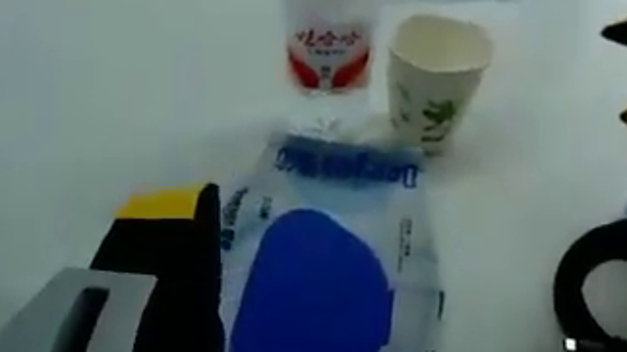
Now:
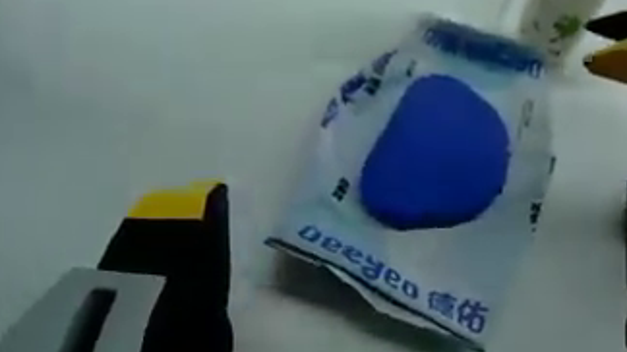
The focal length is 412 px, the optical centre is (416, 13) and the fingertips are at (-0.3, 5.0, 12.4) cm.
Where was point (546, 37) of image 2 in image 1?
[419, 128]
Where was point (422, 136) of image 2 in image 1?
[291, 288]
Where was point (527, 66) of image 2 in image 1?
[400, 174]
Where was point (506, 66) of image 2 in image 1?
[374, 180]
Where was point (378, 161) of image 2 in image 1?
[245, 332]
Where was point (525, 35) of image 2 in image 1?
[395, 129]
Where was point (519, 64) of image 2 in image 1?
[390, 173]
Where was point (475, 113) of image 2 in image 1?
[344, 250]
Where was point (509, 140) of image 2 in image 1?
[388, 277]
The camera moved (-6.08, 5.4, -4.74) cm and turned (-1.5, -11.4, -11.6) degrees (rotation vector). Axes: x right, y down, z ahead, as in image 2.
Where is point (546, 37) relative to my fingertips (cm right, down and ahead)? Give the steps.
In image 1: (419, 128)
Lens distortion: small
Without the rotation = (419, 128) rotated by (1.5, 11.4, 11.6) degrees = (479, 125)
Shift in y = 125 - 37 = 88 px
Pixels from centre = 125 - 13 = 112 px
Depth = (focal length * move down - pixels from centre * move ahead) / shift = (412 * 5.4 - 112 * (-4.74)) / 88 = (2224.8 - (-530.88)) / 88 = 2755.68 / 88 = 31.3 cm
Right of the camera ~ 10.2 cm
Down from the camera ~ 1.9 cm
Offset = (right, down, depth) - fingertips = (10.2, 1.9, 31.3) - (-0.3, 5.0, 12.4) = (10.5, -3.1, 18.9) cm
Between the fingers? no
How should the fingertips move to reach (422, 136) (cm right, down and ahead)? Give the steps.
In image 1: (291, 288)
Lens distortion: too large to triangulate
Estimated depth ~ 22.3 cm
Right of the camera ~ 0.4 cm
Down from the camera ~ 6.9 cm
Offset = (right, down, depth) - fingertips = (0.4, 6.9, 22.3) - (-0.3, 5.0, 12.4) = (0.7, 1.9, 9.9) cm
Between the fingers? no
